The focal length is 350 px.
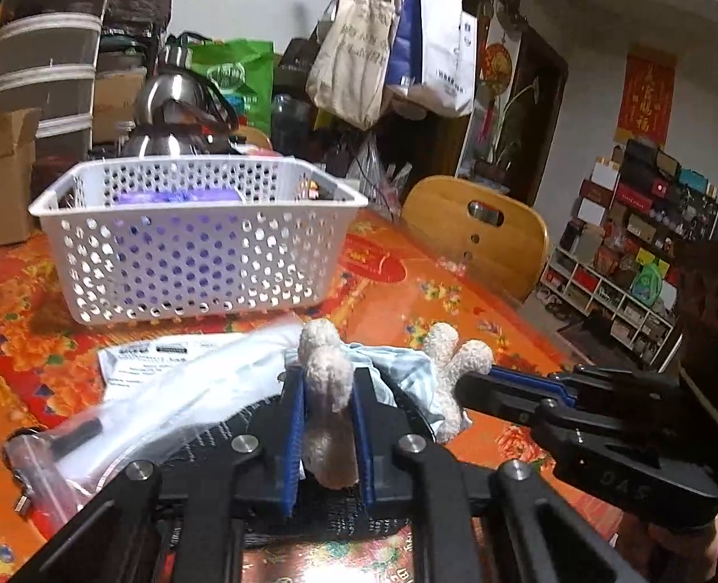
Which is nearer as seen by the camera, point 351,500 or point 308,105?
point 351,500

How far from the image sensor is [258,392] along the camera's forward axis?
230mm

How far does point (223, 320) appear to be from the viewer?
315mm

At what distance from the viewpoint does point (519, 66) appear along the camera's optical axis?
1962 millimetres

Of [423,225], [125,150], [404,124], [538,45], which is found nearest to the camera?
[125,150]

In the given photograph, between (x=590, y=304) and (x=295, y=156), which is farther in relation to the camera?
(x=590, y=304)

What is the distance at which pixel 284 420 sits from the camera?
93 mm

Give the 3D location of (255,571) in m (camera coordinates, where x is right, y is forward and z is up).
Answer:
(-0.051, 0.136, -0.153)

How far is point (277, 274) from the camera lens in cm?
31.2

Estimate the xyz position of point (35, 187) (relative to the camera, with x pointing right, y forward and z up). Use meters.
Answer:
(-0.490, 0.335, 0.161)

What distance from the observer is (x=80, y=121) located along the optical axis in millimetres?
423

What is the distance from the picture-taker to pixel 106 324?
0.26 m

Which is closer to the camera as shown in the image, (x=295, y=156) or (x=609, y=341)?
(x=295, y=156)

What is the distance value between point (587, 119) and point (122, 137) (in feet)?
10.89

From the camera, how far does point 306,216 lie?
28.5 cm

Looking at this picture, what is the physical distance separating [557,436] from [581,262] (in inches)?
111.15

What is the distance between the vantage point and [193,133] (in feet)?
1.44

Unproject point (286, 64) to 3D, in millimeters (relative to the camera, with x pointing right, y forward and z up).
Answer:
(-274, 1173, 934)

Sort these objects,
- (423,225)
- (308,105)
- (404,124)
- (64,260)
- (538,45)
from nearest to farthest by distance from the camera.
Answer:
(64,260), (423,225), (404,124), (308,105), (538,45)

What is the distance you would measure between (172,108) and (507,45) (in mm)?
2420

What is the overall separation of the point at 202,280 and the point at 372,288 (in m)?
0.22

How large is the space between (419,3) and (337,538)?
3.490ft

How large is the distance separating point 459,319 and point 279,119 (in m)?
1.04
